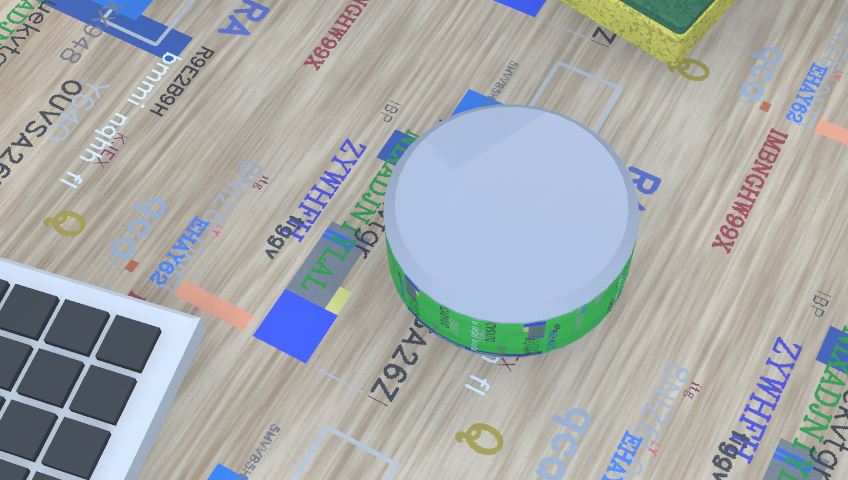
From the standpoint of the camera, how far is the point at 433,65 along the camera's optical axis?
471 millimetres

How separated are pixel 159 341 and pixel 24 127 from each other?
0.12 m

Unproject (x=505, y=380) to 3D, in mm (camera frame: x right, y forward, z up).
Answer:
(27, 404, -47)

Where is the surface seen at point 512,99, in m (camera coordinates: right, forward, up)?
(0.034, 0.462, 0.054)

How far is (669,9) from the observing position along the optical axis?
448mm

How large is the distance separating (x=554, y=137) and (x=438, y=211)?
0.05m

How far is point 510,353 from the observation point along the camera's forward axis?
40.1 centimetres

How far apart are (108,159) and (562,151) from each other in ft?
0.56

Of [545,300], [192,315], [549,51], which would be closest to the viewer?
[545,300]

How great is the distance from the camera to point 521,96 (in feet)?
1.52

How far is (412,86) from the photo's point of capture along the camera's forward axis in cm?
46.6

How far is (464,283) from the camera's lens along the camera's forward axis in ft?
1.26

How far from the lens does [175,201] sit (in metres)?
0.44

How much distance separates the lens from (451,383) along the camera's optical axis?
40.4 cm

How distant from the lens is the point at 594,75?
466mm

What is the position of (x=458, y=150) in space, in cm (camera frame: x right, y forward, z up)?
(1.2, 40.9, 3.0)

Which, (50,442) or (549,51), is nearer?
(50,442)

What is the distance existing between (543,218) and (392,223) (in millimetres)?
50

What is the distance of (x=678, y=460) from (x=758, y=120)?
14.0 cm

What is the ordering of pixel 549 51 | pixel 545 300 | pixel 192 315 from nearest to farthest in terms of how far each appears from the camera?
pixel 545 300
pixel 192 315
pixel 549 51

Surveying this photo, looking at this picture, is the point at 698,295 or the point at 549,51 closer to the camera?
the point at 698,295

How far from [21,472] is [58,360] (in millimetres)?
38
